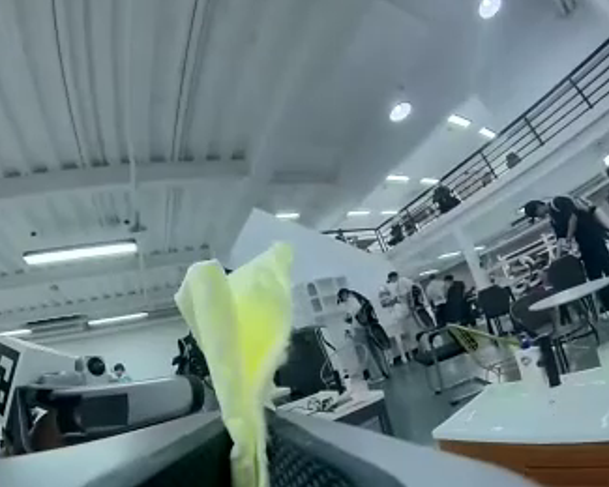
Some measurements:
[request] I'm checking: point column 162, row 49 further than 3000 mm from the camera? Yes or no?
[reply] no
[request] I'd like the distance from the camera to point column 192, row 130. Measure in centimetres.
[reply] The camera is 204.0 cm from point column 192, row 130.
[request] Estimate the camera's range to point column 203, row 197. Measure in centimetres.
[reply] I'd estimate 282.5 cm.
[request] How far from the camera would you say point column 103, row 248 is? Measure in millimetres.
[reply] It's 2433 mm away.
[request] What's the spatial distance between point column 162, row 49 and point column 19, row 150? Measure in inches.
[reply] It's about 51.7 in.
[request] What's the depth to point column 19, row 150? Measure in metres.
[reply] About 1.407 m from the camera.
